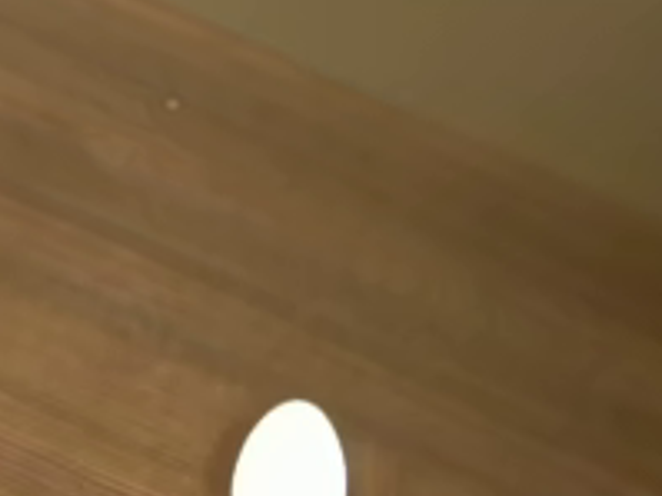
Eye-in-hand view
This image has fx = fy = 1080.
Operator: Give the depth of point (597, 471) relative to the camera. I need it in inches. Roughly is fine. Spell it out.
Robot: Seventeen inches.
Operator: For this photo, is point (4, 24) or point (577, 108) closer to the camera?
Robot: Point (4, 24).
Operator: what depth is point (214, 144) at
I need it in inches. Roughly is fine. Spell it out.
Robot: Twenty inches.
Operator: How far is point (417, 231) from where the picture was taken? I need it in inches. Roughly is fine. Spell it out.
Robot: Twenty-one inches.
Operator: Tell me the distance between the camera and point (414, 241). I need it in inches. Roughly is fine. Spell it out.
Robot: Twenty inches.
Operator: For this image, determine the depth of point (367, 164). I need it in inches. Roughly is fine. Spell it out.
Robot: Twenty-two inches.
